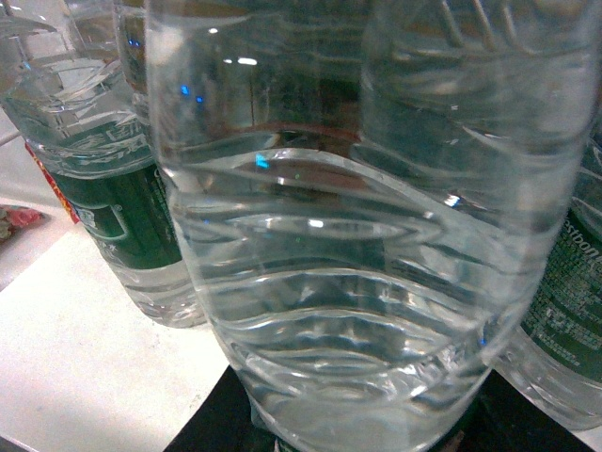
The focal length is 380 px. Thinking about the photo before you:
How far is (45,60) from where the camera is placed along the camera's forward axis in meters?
0.12

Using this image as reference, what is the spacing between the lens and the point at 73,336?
231 millimetres

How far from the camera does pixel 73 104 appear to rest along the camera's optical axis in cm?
12.6

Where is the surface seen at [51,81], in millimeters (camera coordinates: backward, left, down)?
(-121, 83, -48)

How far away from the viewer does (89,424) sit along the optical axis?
0.19 meters

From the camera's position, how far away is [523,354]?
14.7 cm

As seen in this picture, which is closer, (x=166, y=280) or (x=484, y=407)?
(x=484, y=407)

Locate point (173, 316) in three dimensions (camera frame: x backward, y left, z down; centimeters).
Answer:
(-21.7, 7.8, 4.9)

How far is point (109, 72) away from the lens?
122mm

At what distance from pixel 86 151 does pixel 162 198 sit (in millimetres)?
33

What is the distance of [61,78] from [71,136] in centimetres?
2.0

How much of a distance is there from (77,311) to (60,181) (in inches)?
5.09

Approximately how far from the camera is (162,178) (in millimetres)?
156

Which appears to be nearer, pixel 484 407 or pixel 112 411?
pixel 484 407

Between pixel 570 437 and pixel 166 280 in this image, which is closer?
pixel 570 437

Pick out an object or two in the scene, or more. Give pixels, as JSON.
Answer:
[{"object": "water", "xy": [357, 283]}]

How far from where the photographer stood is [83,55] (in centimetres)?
11.9
